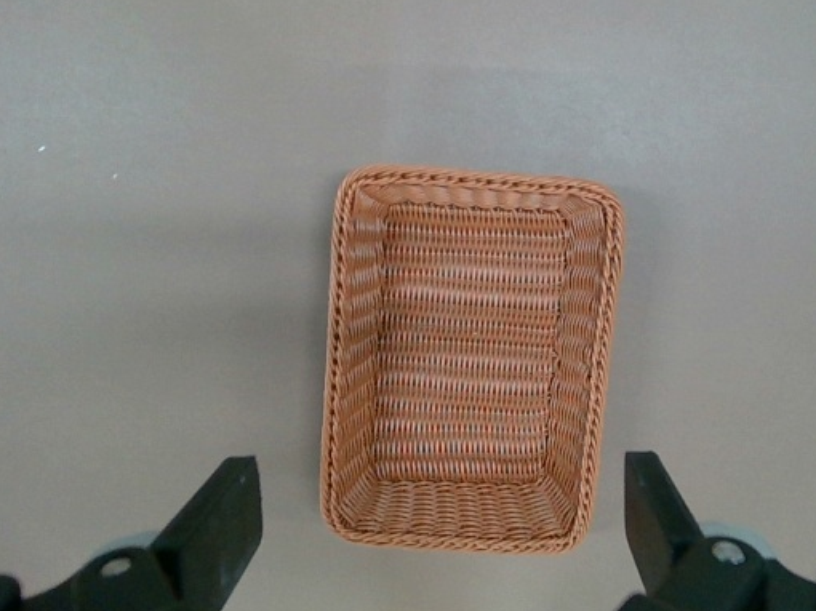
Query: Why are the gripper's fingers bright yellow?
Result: They're black, not yellow.
Query: how far to the basket @ (472, 179) from gripper tips in each direction
Answer in cm. No need to be exact.
Result: 1 centimeter to the right / 7 centimeters up / 37 centimeters forward
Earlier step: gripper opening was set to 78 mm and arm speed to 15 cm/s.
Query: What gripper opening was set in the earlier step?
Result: 78 mm
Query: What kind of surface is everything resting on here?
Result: It's a plain, smooth, light grey surface.
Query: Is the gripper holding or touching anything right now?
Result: No, nothing.
